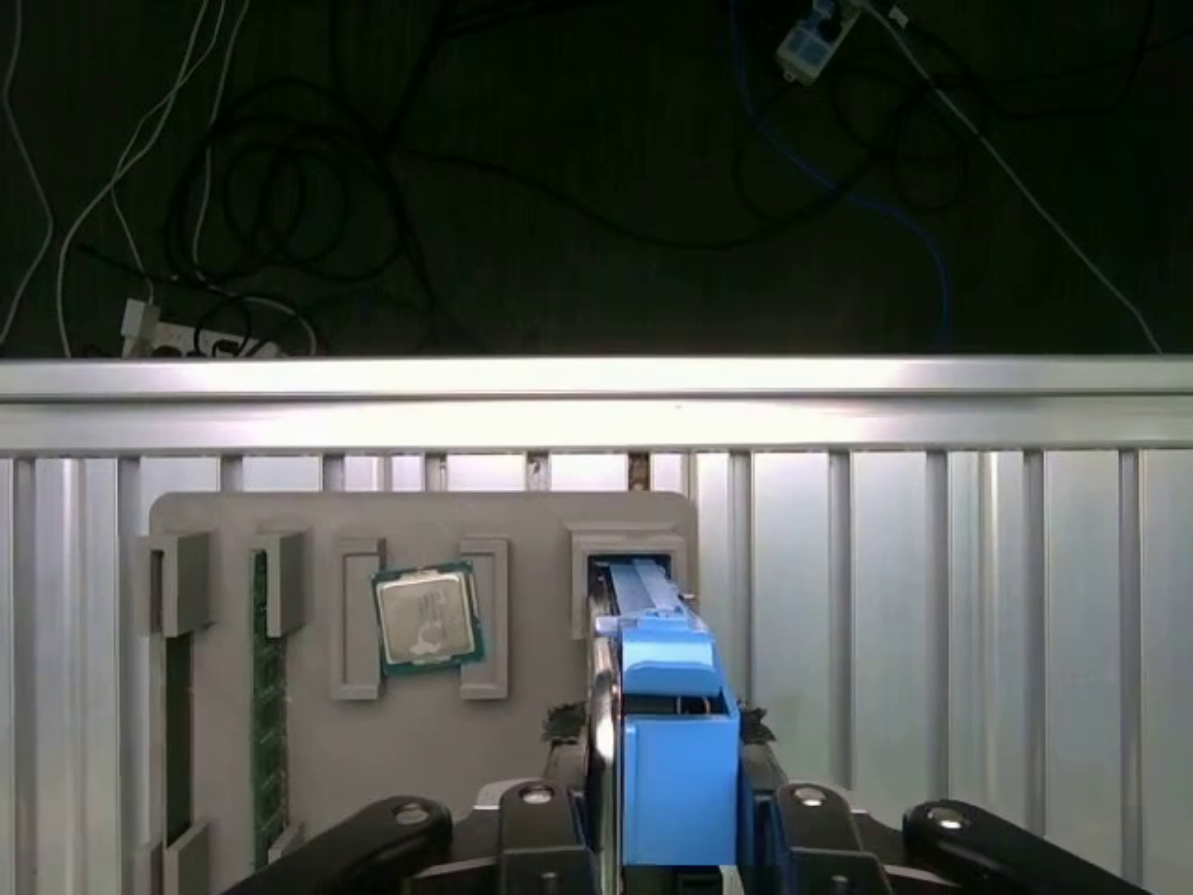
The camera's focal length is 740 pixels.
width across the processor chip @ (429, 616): 3.5 centimetres
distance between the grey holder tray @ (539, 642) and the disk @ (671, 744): 15.5 centimetres
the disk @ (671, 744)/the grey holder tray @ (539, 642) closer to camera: the disk
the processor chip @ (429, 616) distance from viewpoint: 26.7 centimetres
